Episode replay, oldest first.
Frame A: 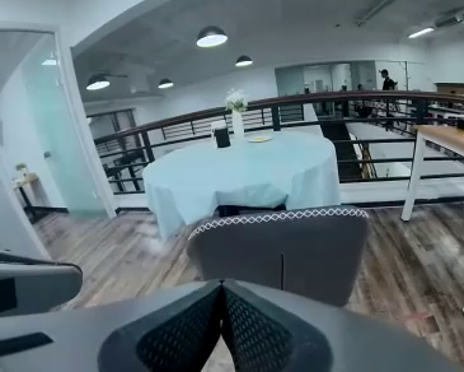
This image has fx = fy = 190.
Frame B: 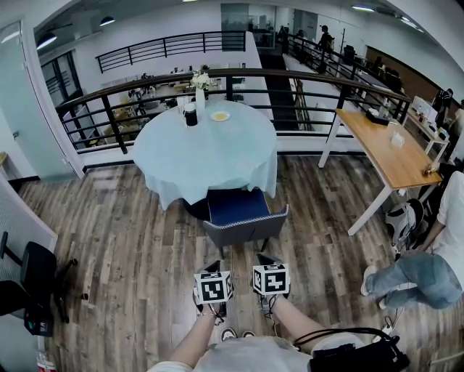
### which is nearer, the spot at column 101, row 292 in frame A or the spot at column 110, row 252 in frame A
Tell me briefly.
The spot at column 101, row 292 in frame A is closer to the camera.

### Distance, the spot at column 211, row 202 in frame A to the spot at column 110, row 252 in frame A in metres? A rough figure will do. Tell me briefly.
The distance is about 1.5 meters.

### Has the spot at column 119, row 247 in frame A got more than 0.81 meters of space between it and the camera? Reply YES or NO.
YES

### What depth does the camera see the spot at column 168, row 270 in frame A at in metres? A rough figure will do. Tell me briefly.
Somewhere near 1.3 meters.

